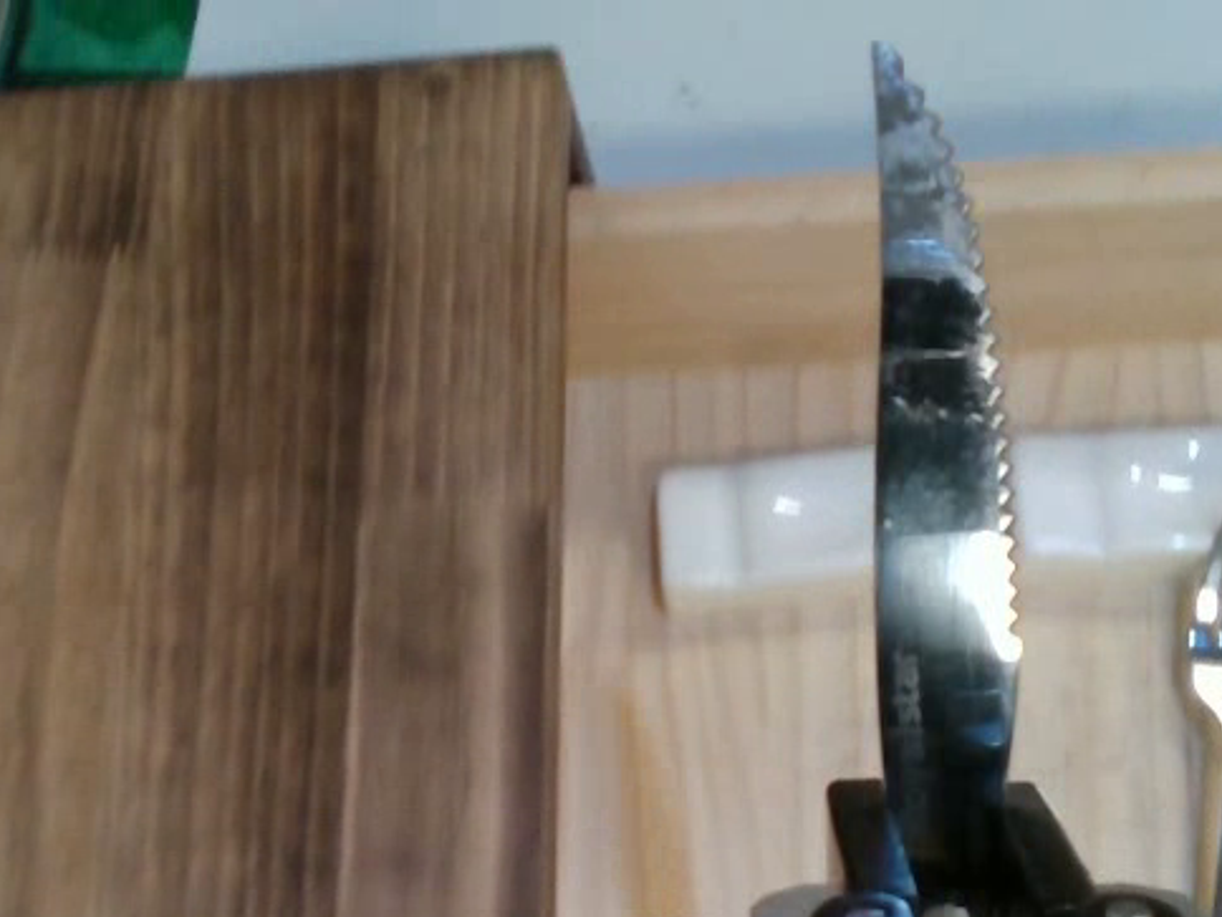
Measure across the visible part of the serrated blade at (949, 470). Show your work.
Real size ~ 1.4 cm
Edges: (876, 473), (1005, 469)
Apparent size = sqrt((1005 - 876)**2 + (473 - 469)**2) = 129 px
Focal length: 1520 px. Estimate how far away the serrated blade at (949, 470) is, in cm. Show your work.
Depth = focal length * real size / apparent size = 1520 * 1.4 / 129 = 16.5 cm
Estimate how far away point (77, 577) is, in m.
0.390
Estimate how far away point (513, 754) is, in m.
0.363
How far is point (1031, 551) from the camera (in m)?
0.455
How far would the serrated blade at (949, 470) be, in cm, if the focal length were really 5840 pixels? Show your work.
Depth = focal length * real size / apparent size = 5840 * 1.4 / 129 = 63.4 cm
